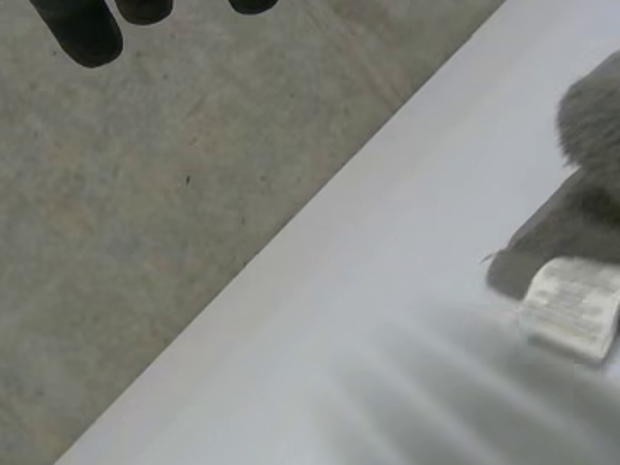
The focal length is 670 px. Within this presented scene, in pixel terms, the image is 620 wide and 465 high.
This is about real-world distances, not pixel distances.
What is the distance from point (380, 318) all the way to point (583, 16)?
301mm

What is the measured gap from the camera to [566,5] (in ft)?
1.82

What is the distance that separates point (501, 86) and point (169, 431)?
368mm

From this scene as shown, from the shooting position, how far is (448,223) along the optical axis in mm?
418

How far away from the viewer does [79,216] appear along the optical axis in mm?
630

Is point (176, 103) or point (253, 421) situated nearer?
point (253, 421)

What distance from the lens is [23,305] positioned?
62.9cm

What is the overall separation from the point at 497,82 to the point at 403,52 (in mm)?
176

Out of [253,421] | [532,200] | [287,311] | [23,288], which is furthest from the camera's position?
[23,288]

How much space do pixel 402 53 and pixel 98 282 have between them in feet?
1.24

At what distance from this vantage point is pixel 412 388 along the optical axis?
1.044ft

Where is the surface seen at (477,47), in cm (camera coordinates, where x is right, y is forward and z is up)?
(16.7, 65.6, 18.4)

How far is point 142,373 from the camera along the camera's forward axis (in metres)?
0.66

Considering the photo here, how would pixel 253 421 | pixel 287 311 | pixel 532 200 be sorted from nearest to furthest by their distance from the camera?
pixel 532 200 → pixel 253 421 → pixel 287 311

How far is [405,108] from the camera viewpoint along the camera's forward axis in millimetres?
683

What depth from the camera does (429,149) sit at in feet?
1.77

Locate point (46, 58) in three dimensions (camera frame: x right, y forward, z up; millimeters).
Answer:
(-230, 604, 152)

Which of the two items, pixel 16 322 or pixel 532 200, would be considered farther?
pixel 16 322

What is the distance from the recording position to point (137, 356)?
26.13 inches

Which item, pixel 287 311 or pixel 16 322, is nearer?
pixel 287 311

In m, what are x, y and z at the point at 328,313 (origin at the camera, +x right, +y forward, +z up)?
(0.013, 0.450, -0.054)

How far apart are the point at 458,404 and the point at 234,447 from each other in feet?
0.56

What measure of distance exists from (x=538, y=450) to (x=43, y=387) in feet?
1.74
